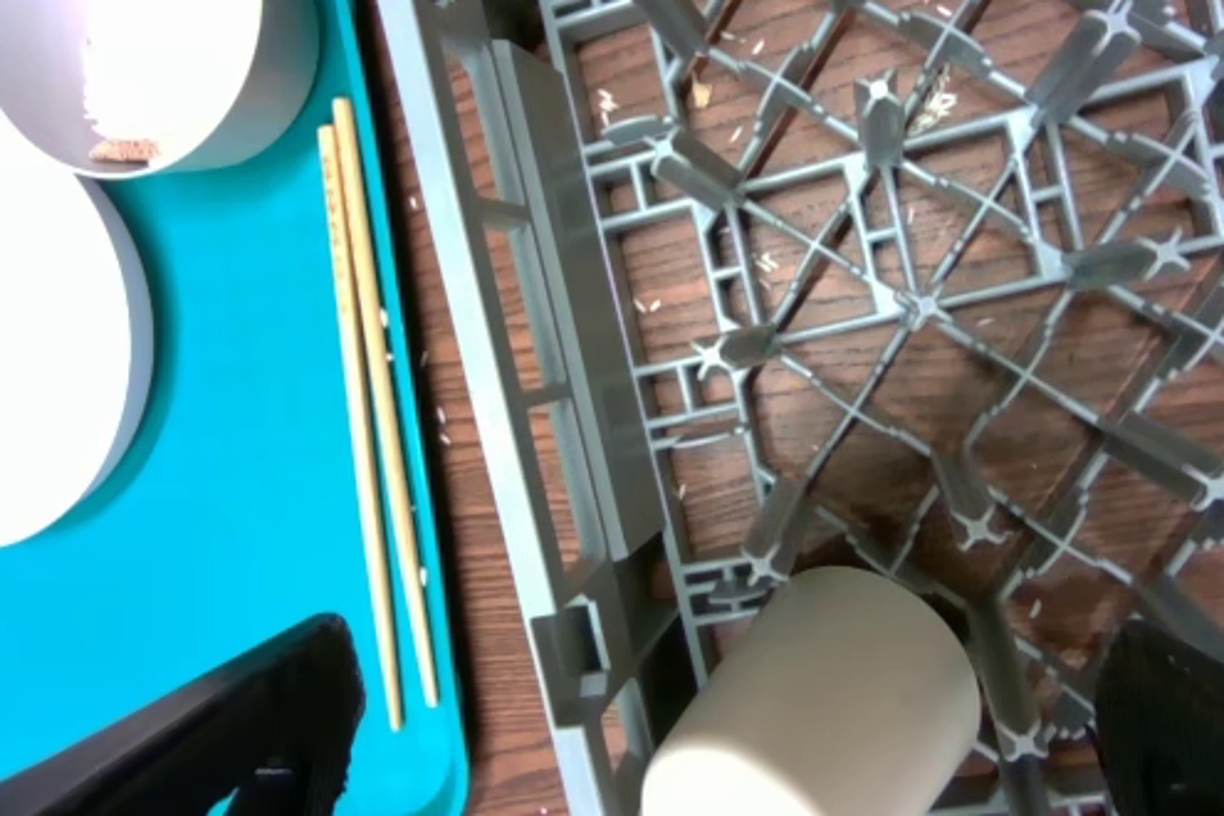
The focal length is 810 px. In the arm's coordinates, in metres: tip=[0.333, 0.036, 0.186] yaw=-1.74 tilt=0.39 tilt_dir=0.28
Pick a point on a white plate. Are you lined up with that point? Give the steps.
White plate: pixel (48, 330)
Where the gripper would land: (821, 429)
Offset right in the image ≈ -0.332 m
Offset up in the image ≈ 0.031 m
Image right, in the arm's axes = (cos(yaw), sin(yaw)) = (cos(-1.74), sin(-1.74)) = (-0.168, -0.986)
Image up, in the arm's axes = (-sin(yaw), cos(yaw)) = (0.986, -0.168)
Move = offset right * image right + offset up * image up = -0.332 * (-0.168, -0.986) + 0.031 * (0.986, -0.168) = (0.086, 0.322) m
Goal = tip + move = (0.333, 0.036) + (0.086, 0.322) = (0.419, 0.358) m
Length of the move = sqrt(0.086^2 + 0.322^2) = 0.333 m
Lined up (within 0.02 m)? 0.333 >= 0.02, so no
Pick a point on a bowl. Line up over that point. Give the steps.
Bowl: pixel (142, 23)
Where the gripper would land: (821, 429)
Offset right in the image ≈ -0.263 m
Offset up in the image ≈ 0.151 m
Image right, in the arm's axes = (cos(yaw), sin(yaw)) = (cos(-1.74), sin(-1.74)) = (-0.168, -0.986)
Image up, in the arm's axes = (-sin(yaw), cos(yaw)) = (0.986, -0.168)
Move = offset right * image right + offset up * image up = -0.263 * (-0.168, -0.986) + 0.151 * (0.986, -0.168) = (0.193, 0.234) m
Goal = tip + move = (0.333, 0.036) + (0.193, 0.234) = (0.526, 0.270) m
Length of the move = sqrt(0.193^2 + 0.234^2) = 0.303 m
Already lined up (within 0.02 m)? 0.303 >= 0.02, so no
